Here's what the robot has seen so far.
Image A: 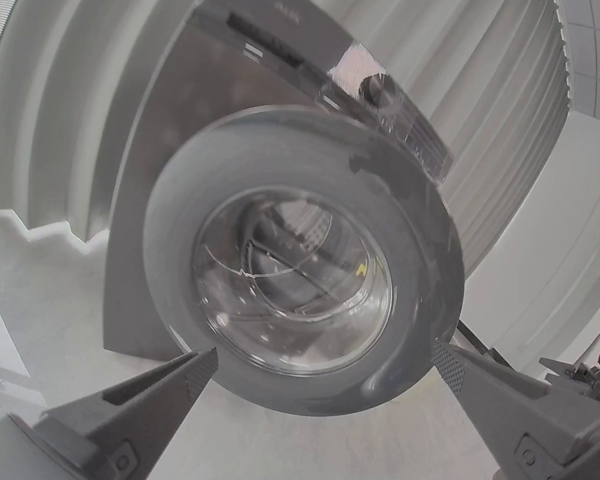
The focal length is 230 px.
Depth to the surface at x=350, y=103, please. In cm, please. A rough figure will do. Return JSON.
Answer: {"result_cm": 32}
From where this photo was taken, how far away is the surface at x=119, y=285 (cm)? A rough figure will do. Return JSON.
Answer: {"result_cm": 38}
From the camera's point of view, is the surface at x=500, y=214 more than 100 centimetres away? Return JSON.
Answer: {"result": true}
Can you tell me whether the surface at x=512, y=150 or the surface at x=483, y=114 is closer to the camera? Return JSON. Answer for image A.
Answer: {"result": "surface at x=483, y=114"}
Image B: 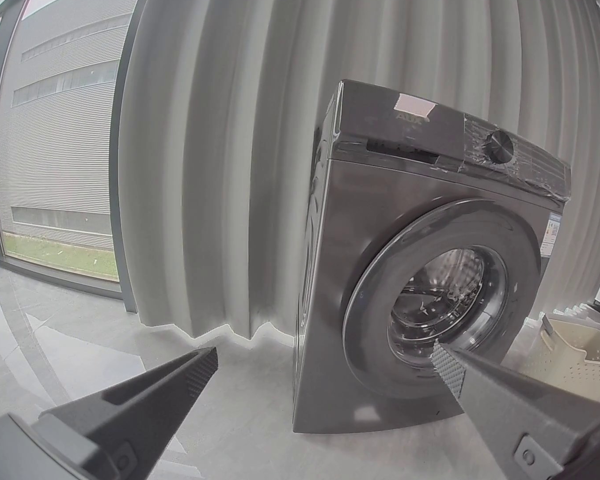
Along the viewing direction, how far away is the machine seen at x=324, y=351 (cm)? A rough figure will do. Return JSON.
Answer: {"result_cm": 43}
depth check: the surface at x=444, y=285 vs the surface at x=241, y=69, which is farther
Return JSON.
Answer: {"result": "surface at x=241, y=69"}
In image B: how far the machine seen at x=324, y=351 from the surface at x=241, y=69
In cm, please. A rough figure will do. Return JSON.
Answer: {"result_cm": 80}
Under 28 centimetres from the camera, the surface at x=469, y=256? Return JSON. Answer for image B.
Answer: {"result": false}
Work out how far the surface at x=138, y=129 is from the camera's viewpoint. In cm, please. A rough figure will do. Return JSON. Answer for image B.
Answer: {"result_cm": 62}
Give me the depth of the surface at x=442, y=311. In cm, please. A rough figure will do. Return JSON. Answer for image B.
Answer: {"result_cm": 50}
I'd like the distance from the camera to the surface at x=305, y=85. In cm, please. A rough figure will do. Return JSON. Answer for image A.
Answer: {"result_cm": 29}
